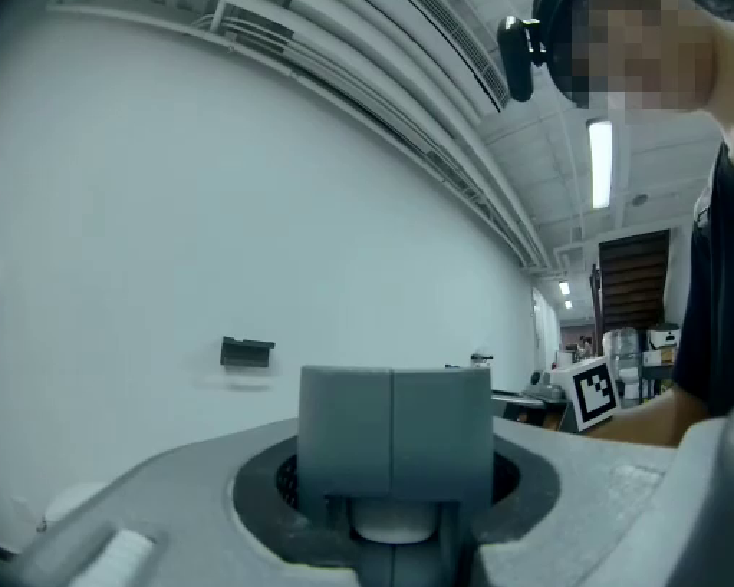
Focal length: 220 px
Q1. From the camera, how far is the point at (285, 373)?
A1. 0.82 m

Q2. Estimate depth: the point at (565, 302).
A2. 3.65 m

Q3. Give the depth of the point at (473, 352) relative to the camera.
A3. 1.72 m

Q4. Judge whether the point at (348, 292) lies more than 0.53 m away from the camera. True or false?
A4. true

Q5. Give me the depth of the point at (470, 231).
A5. 2.05 m

